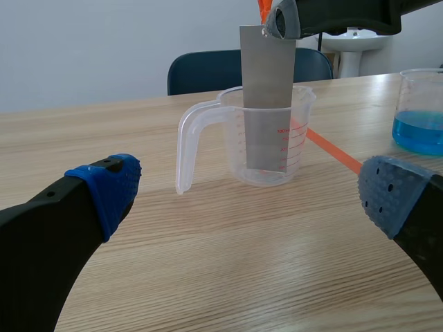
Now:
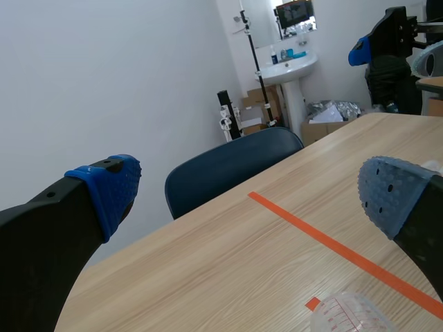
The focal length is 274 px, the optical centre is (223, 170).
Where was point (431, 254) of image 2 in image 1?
on the gripper
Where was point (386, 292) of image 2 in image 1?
[354, 177]
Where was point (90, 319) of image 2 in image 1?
[40, 134]
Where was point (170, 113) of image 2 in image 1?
[214, 34]
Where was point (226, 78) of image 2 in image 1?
hidden
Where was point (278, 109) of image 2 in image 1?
hidden
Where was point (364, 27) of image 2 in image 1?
out of view
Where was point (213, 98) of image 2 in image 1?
hidden
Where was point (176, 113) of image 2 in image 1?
[219, 37]
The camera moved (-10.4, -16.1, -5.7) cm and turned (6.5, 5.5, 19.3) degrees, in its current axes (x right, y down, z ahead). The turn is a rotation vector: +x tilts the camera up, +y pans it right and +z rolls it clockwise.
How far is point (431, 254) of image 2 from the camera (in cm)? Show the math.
Match in image 1: it moves with the camera, so can't triangulate
Depth ≈ 8.2 cm
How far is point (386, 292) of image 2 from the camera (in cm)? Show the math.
Match in image 1: (354, 177)
Lens distortion: small
Corrected for the turn = (354, 177) rotated by (-6.5, -5.5, -19.3) degrees = (324, 169)
Parallax in y = 169 − 292 = -123 px
Pixels from centre = 169 − 170 = -1 px
Depth = (focal length × move down − pixels from centre × move ahead) ÷ parallax = (274 × (-16.1) − (-1) × (-5.7)) ÷ (-123) = (-4411.4 − 5.7) ÷ (-123) = -4417.1 ÷ (-123) = 35.9 cm
